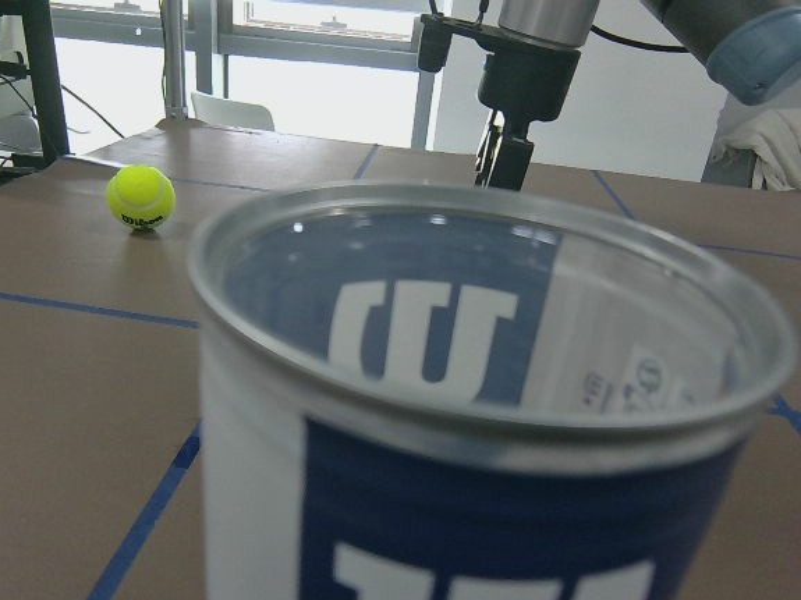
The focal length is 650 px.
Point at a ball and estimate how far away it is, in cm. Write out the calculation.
Pixel: (140, 194)
Edges: (118, 219), (163, 174)
Size in pixels = sqrt((163 - 118)^2 + (219 - 174)^2) = 64 px
Physical size ≈ 6.6 cm
Distance = focal length * physical size / size in pixels = 650 * 6.6 / 64 = 67.0 cm
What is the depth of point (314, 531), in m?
0.138
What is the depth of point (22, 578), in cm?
29.0
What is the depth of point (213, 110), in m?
1.918
